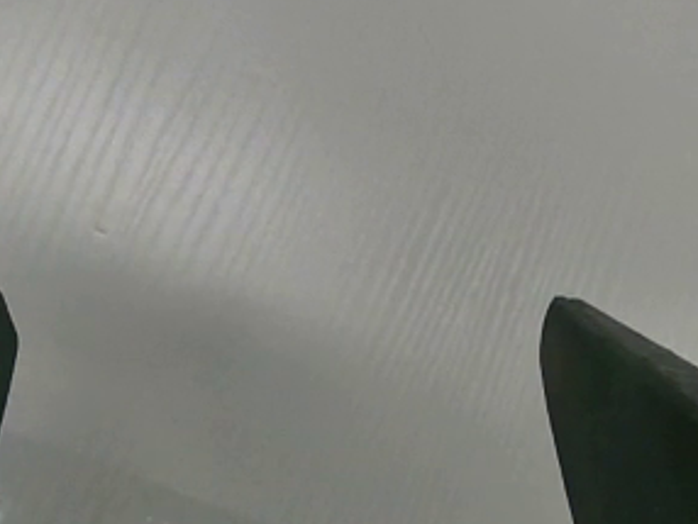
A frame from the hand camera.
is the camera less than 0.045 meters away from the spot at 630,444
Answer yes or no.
no
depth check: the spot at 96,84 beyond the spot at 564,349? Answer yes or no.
yes
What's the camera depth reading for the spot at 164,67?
0.280 meters
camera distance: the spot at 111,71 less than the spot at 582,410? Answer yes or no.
no
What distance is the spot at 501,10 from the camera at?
0.305 meters
